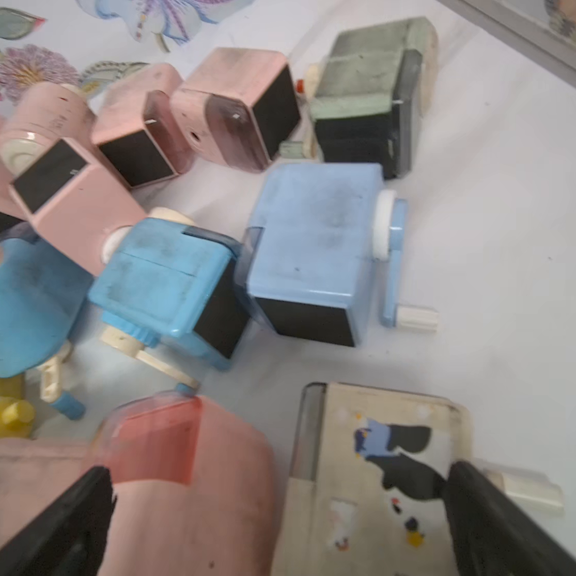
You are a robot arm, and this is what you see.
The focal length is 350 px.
Operator: If a robot told to pick up whichever of the pink sharpener at [187, 507] or the cream sharpener at [373, 481] is on the right grabbed the wrong one, which did it grab? Return JSON.
Robot: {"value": "the pink sharpener"}
Operator: If a tracker's offset is estimated x minus true x (rightward positive), and it put the estimate on the pink sharpener at [187, 507] when the truth was the cream sharpener at [373, 481], is the offset positive or negative? Return JSON.
Robot: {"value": "negative"}
